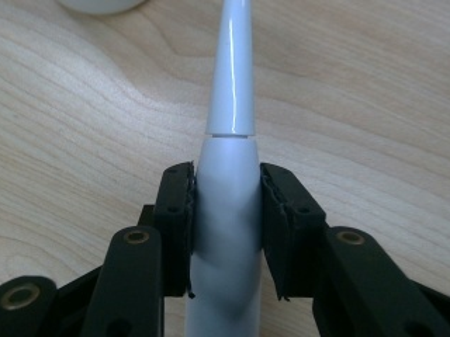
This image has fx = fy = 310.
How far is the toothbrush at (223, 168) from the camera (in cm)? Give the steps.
Physical size ≈ 1.8 cm
Opposite edges: (197, 167), (258, 170)
Size in pixels = √((258 - 197)² + (170 - 167)²) = 61 px
Depth = focal length × physical size / size in pixels = 310 × 1.8 / 61 = 9.1 cm
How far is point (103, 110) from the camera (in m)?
0.141
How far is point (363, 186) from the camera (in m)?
0.131
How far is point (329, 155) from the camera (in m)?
0.133
